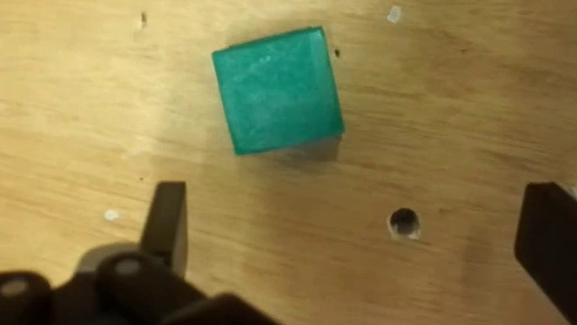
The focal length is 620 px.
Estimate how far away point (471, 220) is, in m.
0.206
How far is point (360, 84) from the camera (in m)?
0.204
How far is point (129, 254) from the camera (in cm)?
11.6
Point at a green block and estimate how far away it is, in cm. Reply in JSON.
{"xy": [273, 71], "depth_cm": 18.2}
